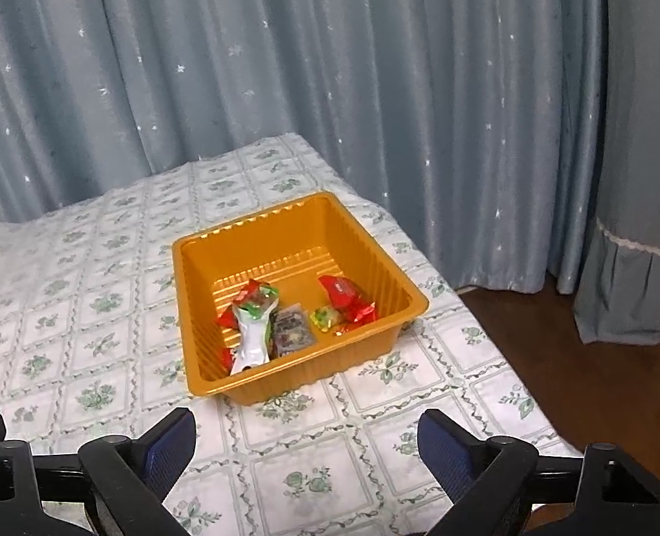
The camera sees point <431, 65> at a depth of 40.6 inches.
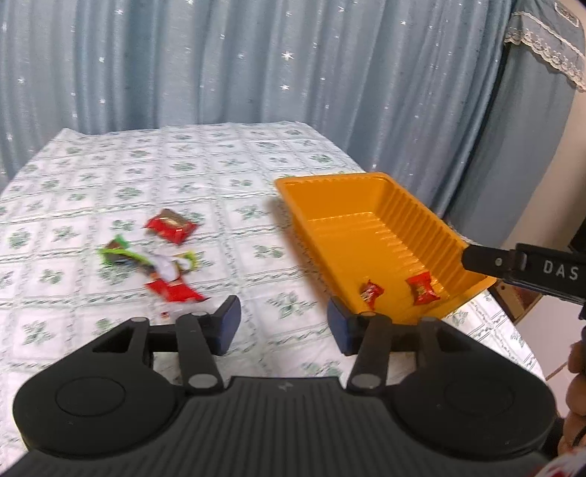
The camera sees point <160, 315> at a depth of 10.5 inches.
